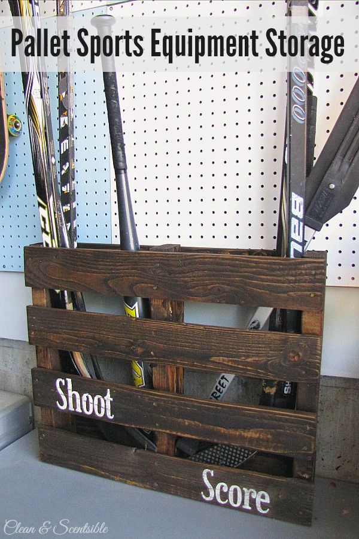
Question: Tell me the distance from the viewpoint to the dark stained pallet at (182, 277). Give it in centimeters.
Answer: 120.4

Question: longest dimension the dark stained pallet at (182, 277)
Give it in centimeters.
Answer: 63.0

